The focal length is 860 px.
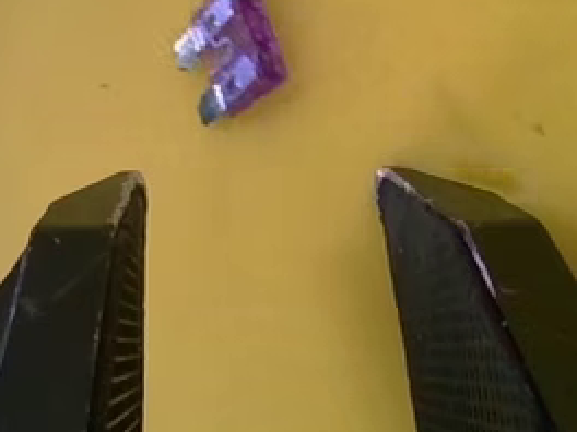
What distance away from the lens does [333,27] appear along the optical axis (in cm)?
11.2

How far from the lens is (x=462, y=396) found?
0.079m

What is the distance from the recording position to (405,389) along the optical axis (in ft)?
0.341

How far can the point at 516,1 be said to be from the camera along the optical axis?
9.3 centimetres

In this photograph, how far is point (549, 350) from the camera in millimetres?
68

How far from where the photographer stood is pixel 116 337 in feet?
0.240

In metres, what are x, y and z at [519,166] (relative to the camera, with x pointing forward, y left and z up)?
(0.095, -0.024, 0.005)

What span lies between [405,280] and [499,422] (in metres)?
0.028

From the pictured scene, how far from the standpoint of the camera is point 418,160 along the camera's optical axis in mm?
103

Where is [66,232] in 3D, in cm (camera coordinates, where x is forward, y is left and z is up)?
(7.7, 2.0, -0.1)

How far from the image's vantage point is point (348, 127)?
0.111 m

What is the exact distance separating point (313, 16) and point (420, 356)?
0.047 metres

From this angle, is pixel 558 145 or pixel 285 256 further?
pixel 285 256

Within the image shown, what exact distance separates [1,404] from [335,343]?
5.7 cm

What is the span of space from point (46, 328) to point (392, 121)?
5.4cm

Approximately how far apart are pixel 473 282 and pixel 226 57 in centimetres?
6.1

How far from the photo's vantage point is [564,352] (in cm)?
6.8

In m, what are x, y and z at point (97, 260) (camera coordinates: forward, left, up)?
(0.073, 0.016, -0.004)
